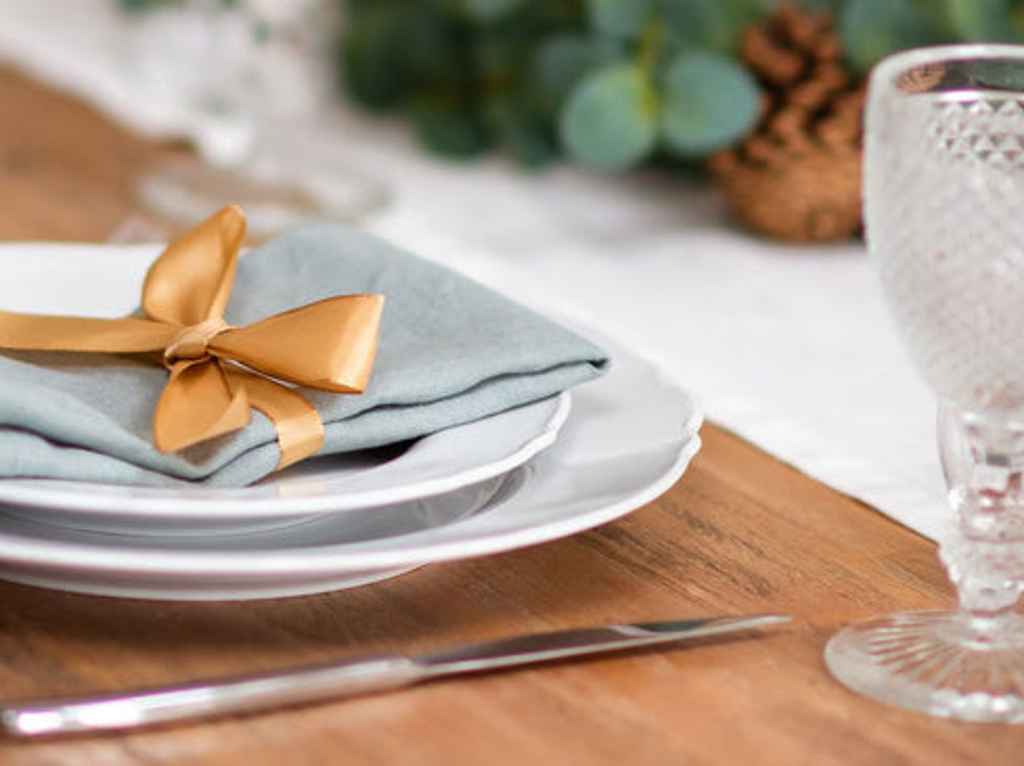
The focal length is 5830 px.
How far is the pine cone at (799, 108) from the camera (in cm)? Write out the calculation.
Endpoints: (790, 2), (783, 242)
Real size ≈ 7.0 cm
Apparent size = √((790 - 783)² + (242 - 2)²) = 240 px
Distance = focal length × real size / apparent size = 5830 × 7.0 / 240 = 170.0 cm
